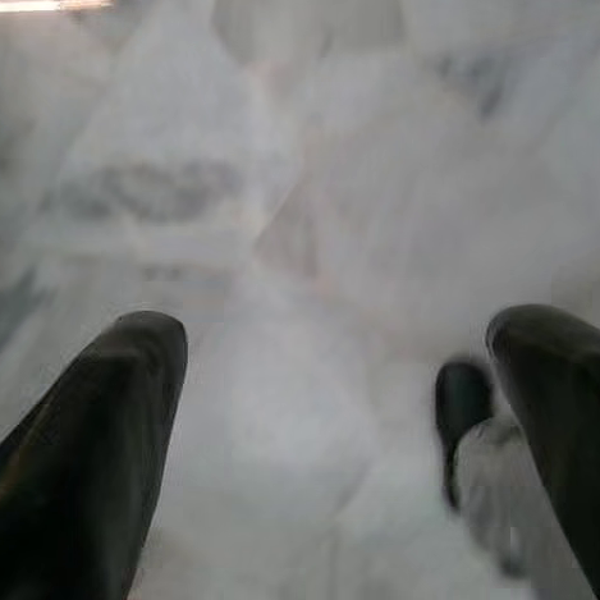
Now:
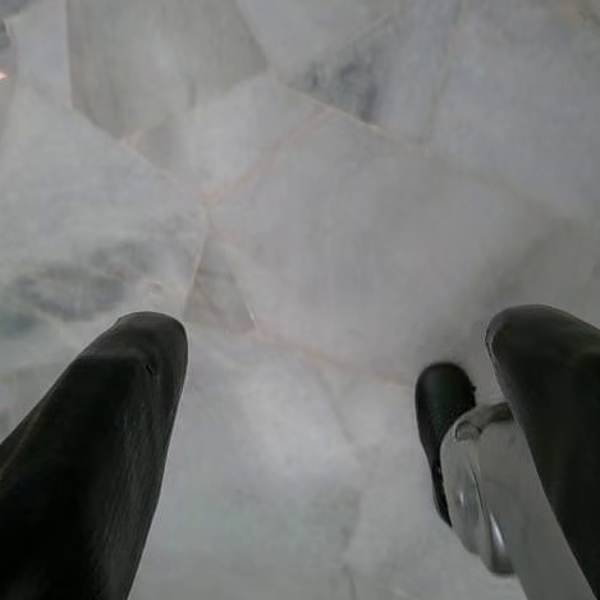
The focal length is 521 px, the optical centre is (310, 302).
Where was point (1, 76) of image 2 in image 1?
out of view
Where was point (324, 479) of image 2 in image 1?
[339, 438]
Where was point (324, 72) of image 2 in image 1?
[457, 61]
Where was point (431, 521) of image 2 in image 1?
[433, 504]
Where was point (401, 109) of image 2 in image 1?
[519, 116]
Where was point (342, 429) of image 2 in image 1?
[371, 396]
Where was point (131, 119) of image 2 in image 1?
[261, 52]
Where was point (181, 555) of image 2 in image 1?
[179, 471]
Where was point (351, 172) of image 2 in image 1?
[454, 160]
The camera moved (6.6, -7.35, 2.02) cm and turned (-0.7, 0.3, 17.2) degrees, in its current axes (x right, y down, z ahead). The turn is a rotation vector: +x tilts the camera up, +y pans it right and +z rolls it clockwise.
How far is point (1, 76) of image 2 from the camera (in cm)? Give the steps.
In image 1: out of view, so can't triangulate
Depth: about 71.9 cm
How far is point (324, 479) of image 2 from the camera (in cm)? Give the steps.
In image 1: (339, 438)
Lens distortion: small
With the camera's turn undone = (339, 438) rotated by (0.7, -0.3, -17.2) degrees = (374, 417)
Shift in y = 417 - 479 = -62 px
Pixels from centre = 417 - 302 = 115 px
Depth = (focal length * move down - pixels from centre * move ahead) / shift = (521 * (-7.35) - 115 * 2.02) / (-62) = (-3829.35 - 232.3) / (-62) = -4061.65 / (-62) = 65.5 cm
